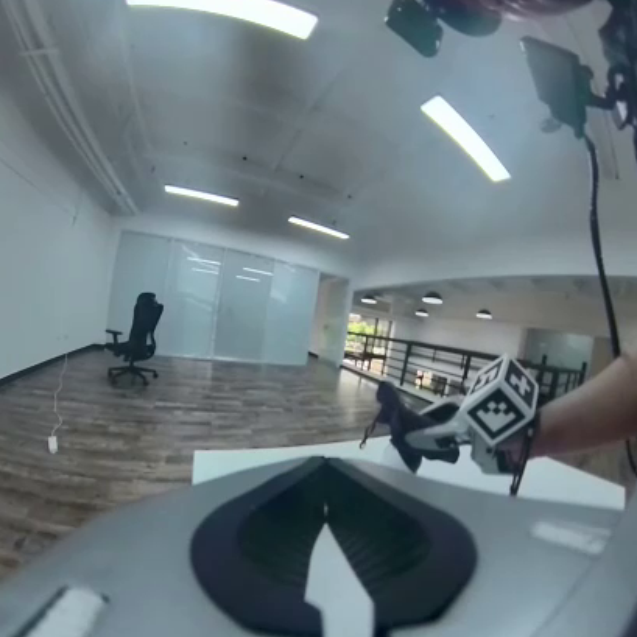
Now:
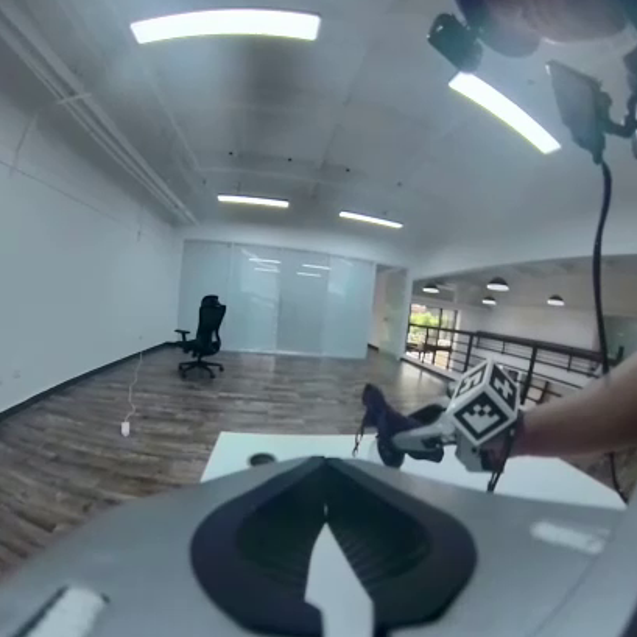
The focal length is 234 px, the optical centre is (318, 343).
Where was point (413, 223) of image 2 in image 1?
[360, 235]
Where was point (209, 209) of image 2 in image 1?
[152, 199]
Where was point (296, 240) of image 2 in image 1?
[241, 242]
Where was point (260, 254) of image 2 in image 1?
[201, 253]
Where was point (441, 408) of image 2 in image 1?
[456, 406]
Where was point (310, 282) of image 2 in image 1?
[251, 287]
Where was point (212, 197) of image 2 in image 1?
[159, 186]
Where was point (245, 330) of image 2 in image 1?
[180, 334]
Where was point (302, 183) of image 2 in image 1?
[255, 183]
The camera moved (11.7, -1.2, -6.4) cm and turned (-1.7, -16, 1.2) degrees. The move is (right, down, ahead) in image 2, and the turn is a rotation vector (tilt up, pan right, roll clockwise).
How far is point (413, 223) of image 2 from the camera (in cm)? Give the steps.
Match in image 1: (360, 235)
Lens distortion: too large to triangulate
Estimated depth ≈ 462.3 cm
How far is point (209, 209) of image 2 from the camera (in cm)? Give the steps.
Match in image 1: (152, 199)
Lens distortion: too large to triangulate
Estimated depth ≈ 398.2 cm
